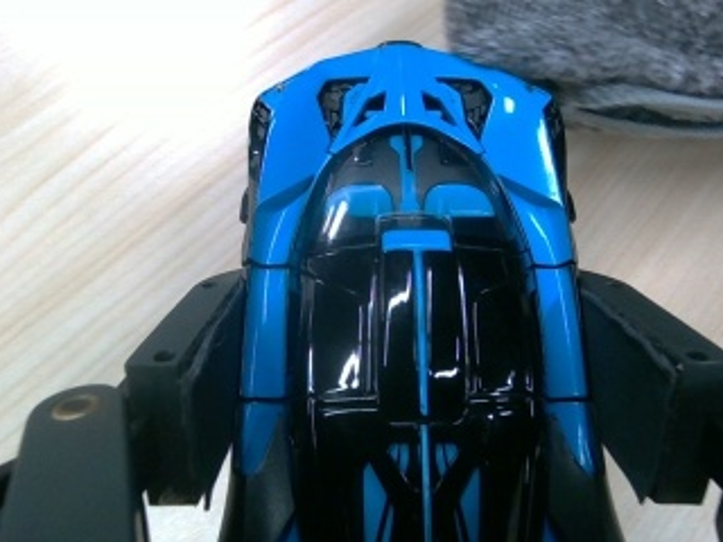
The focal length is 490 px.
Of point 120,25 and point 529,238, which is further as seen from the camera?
point 120,25

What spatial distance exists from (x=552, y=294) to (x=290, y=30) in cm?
17.9

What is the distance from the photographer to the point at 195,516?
0.415ft

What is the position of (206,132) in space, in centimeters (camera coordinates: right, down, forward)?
(-6.0, -5.4, 18.9)

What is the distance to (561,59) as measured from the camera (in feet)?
0.398

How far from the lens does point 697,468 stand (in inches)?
2.52

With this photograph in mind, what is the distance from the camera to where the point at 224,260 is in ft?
0.545

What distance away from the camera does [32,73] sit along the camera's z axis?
8.02 inches

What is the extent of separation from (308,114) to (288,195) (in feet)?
0.058

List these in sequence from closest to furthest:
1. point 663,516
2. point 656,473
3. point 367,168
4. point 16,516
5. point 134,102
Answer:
point 16,516
point 656,473
point 367,168
point 663,516
point 134,102

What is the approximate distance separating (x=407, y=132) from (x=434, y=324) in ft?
0.130

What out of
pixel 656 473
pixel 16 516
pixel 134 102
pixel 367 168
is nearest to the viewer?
pixel 16 516

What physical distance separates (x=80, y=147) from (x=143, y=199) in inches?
1.49

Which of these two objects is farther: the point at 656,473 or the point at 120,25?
the point at 120,25

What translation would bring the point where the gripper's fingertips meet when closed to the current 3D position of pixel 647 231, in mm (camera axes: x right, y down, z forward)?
(88, -21, 53)

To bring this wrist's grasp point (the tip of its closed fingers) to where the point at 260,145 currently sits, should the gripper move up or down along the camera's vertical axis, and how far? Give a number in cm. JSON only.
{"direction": "up", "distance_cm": 3.1}

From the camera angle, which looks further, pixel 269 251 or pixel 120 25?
pixel 120 25

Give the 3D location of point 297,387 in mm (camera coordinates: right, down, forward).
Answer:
(-10, 17, 74)

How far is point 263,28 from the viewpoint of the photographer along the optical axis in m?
0.212

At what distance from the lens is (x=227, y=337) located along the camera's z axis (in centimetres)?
7.5

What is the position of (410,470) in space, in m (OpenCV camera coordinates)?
(0.007, 0.027, 0.067)

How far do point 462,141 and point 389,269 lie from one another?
0.033m

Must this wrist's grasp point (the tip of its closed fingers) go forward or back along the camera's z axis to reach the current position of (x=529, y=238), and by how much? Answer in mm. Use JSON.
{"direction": "back", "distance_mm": 29}

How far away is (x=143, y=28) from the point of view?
0.699 ft

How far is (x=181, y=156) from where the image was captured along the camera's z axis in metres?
0.184

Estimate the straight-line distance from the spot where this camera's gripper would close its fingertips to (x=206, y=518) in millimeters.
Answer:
76

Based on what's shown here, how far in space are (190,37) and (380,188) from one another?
169 mm
